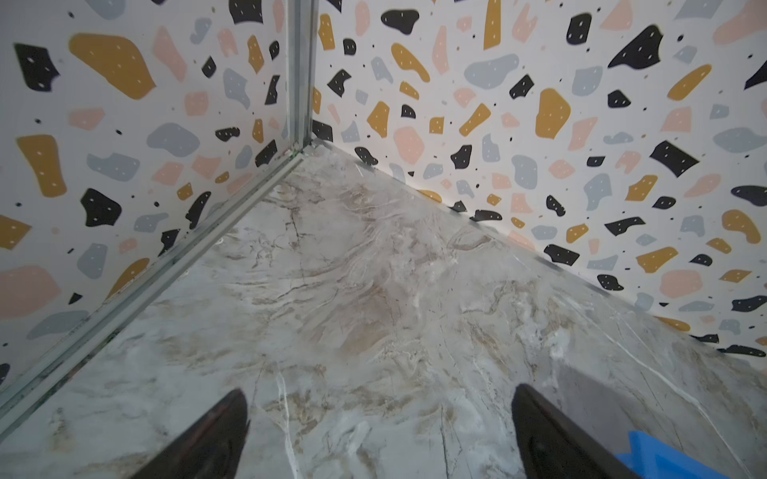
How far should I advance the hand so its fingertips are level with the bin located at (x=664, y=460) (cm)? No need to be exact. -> That'd be 6 centimetres.
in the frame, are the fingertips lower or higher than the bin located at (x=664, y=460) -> In the frame, the fingertips appear higher than the bin located at (x=664, y=460).
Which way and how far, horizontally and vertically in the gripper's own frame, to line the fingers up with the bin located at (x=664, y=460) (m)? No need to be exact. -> Move the gripper 0.23 metres right and 0.14 metres down.
